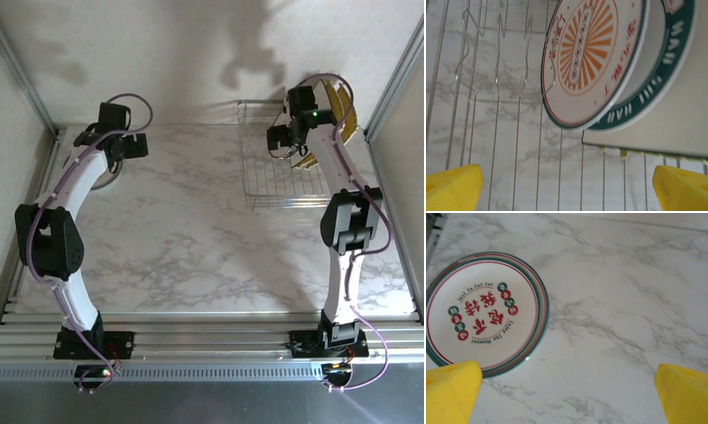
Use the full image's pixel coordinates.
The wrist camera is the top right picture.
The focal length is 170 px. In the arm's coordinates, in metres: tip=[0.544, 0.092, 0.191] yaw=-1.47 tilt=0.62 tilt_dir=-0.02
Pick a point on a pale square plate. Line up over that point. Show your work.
Pale square plate: pixel (673, 132)
Spot straight below the gripper: (558, 151)
Error right in the image ≈ 0.090 m
Error up in the image ≈ 0.023 m
Image right, in the arm's axes = (cos(yaw), sin(yaw)) = (cos(-1.47), sin(-1.47)) = (0.101, -0.995)
Image up, in the arm's axes = (-sin(yaw), cos(yaw)) = (0.995, 0.101)
Move = error right * image right + error up * image up = 0.090 * (0.101, -0.995) + 0.023 * (0.995, 0.101) = (0.032, -0.087) m
Goal = tip + move = (0.544, 0.092) + (0.032, -0.087) = (0.576, 0.005) m
Length of the move = sqrt(0.032^2 + (-0.087)^2) = 0.093 m
Already lined up (within 0.02 m)? 0.093 >= 0.02, so no
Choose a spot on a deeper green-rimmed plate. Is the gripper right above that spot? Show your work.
Deeper green-rimmed plate: pixel (666, 66)
Spot straight below the gripper: (558, 151)
Error right in the image ≈ 0.076 m
Error up in the image ≈ 0.072 m
Image right, in the arm's axes = (cos(yaw), sin(yaw)) = (cos(-1.47), sin(-1.47)) = (0.101, -0.995)
Image up, in the arm's axes = (-sin(yaw), cos(yaw)) = (0.995, 0.101)
Move = error right * image right + error up * image up = 0.076 * (0.101, -0.995) + 0.072 * (0.995, 0.101) = (0.079, -0.068) m
Goal = tip + move = (0.544, 0.092) + (0.079, -0.068) = (0.623, 0.024) m
Length of the move = sqrt(0.079^2 + (-0.068)^2) = 0.104 m
Lined up (within 0.02 m)? 0.104 >= 0.02, so no
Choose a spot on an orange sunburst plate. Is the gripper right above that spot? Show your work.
Orange sunburst plate: pixel (588, 61)
Spot straight below the gripper: (558, 151)
Error right in the image ≈ 0.027 m
Error up in the image ≈ 0.096 m
Image right, in the arm's axes = (cos(yaw), sin(yaw)) = (cos(-1.47), sin(-1.47)) = (0.101, -0.995)
Image up, in the arm's axes = (-sin(yaw), cos(yaw)) = (0.995, 0.101)
Move = error right * image right + error up * image up = 0.027 * (0.101, -0.995) + 0.096 * (0.995, 0.101) = (0.098, -0.017) m
Goal = tip + move = (0.544, 0.092) + (0.098, -0.017) = (0.642, 0.075) m
Length of the move = sqrt(0.098^2 + (-0.017)^2) = 0.099 m
Lined up (within 0.02 m)? 0.099 >= 0.02, so no
